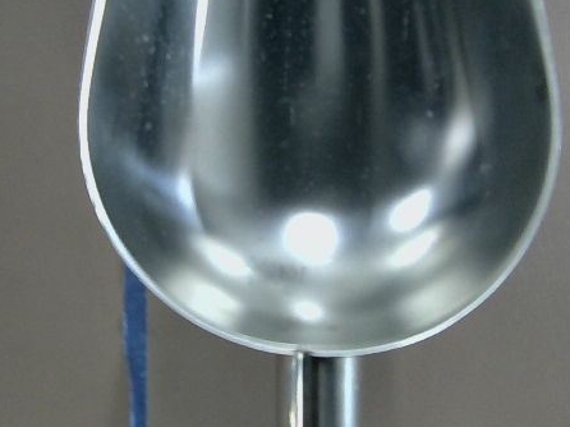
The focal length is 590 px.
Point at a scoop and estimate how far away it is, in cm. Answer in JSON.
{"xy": [318, 115], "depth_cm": 14.5}
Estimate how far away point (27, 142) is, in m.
0.254
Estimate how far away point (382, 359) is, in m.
0.245
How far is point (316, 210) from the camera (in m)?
0.141
